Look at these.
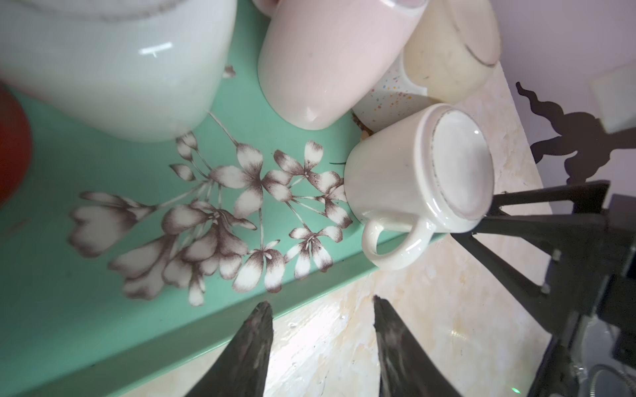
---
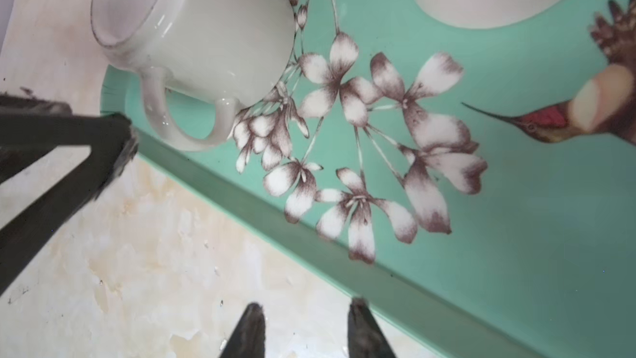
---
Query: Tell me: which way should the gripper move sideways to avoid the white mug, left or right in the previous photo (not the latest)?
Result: left
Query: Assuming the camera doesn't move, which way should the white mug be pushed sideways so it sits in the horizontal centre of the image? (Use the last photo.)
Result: right
